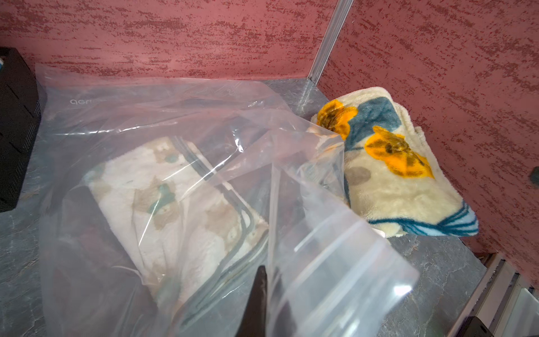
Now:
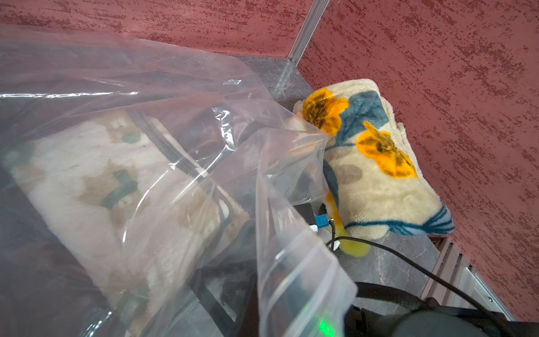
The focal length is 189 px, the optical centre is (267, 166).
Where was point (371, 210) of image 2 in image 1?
[379, 208]
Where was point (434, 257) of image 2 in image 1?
[479, 274]
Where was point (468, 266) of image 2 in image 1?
[528, 288]
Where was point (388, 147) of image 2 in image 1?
[399, 148]
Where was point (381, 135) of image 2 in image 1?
[395, 137]
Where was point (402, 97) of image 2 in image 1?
[424, 102]
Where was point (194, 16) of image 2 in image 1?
[222, 52]
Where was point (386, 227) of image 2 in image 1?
[397, 226]
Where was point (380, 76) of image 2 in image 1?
[400, 85]
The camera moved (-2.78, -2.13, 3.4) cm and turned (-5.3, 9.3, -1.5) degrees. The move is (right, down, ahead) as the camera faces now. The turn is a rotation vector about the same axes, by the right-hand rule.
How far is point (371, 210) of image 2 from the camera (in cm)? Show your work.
In image 1: (379, 208)
Lens distortion: small
Corrected for the turn = (379, 208) rotated by (5.3, -9.3, 1.5) degrees = (339, 190)
Shift in x = 339 − 371 = -32 px
Pixels from centre = 339 − 267 = 72 px
Depth = (focal length × move right − pixels from centre × move ahead) ÷ shift = (189 × (-2.78) − 72 × 3.4) ÷ (-32) = (-525.42 − 244.8) ÷ (-32) = -770.22 ÷ (-32) = 24.1 cm
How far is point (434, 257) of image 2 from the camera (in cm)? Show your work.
In image 1: (479, 274)
Lens distortion: small, but non-square pixels can throw off triangulation
Estimated depth ≈ 45.2 cm
